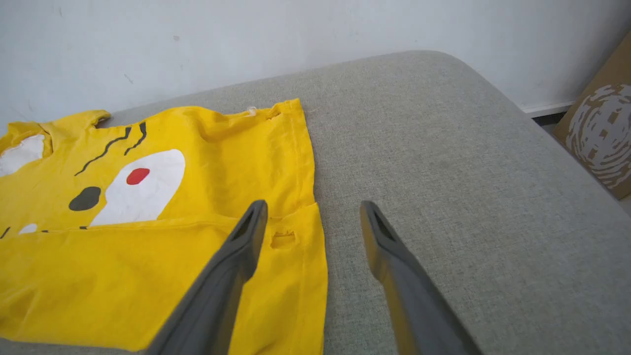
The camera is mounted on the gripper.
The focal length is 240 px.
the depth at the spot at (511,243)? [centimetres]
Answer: about 17.2 centimetres
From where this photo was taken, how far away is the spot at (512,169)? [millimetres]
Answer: about 212 millimetres
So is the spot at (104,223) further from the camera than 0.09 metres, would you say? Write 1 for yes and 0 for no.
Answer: 1
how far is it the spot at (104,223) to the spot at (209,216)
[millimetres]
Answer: about 110 millimetres
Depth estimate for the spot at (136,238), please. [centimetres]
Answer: about 18.9 centimetres
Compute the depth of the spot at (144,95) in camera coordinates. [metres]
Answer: about 0.488 metres
